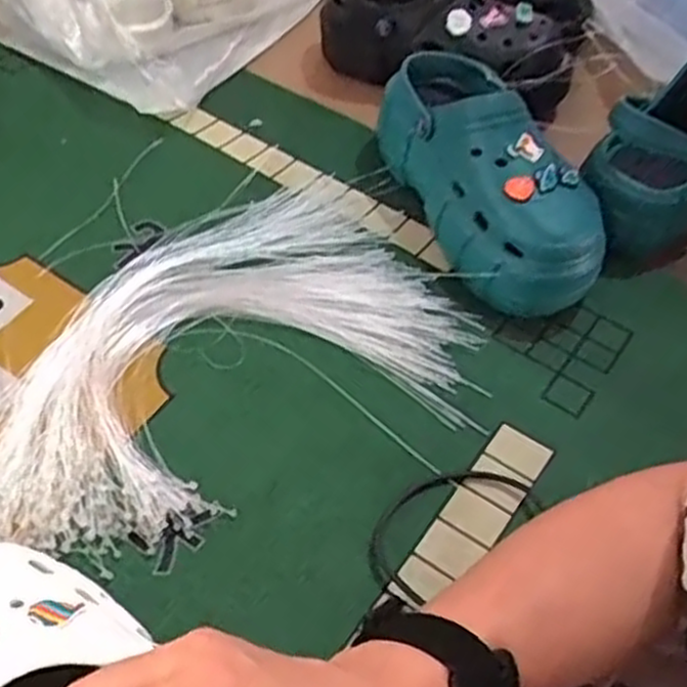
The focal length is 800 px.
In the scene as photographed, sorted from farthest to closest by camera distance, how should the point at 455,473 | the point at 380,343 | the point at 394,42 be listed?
the point at 394,42
the point at 380,343
the point at 455,473

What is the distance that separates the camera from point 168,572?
495 millimetres

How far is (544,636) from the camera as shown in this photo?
37.3 centimetres

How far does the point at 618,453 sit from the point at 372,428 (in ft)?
0.590

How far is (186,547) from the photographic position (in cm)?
50.3

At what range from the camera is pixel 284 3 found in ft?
2.870

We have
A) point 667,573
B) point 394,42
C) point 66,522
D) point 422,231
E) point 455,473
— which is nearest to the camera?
point 667,573

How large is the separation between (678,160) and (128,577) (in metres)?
0.507

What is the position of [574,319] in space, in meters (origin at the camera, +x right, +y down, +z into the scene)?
(0.184, -0.018, 0.644)

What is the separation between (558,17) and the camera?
76.5 cm

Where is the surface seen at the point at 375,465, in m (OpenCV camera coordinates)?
(0.022, 0.084, 0.548)

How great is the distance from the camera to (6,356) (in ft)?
1.893

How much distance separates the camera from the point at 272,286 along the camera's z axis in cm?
62.6

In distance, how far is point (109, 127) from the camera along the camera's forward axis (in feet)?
2.458

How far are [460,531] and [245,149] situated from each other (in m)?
0.411

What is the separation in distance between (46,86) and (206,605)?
52.3cm

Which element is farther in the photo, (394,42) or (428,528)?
(394,42)

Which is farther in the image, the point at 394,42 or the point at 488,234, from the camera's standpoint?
the point at 394,42

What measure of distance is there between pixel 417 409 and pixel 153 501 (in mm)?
196

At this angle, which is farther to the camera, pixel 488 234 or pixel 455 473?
pixel 488 234

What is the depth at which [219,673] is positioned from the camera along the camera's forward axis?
26.3 cm

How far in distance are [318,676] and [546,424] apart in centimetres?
32.4

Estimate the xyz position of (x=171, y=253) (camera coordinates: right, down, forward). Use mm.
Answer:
(-134, -70, 629)
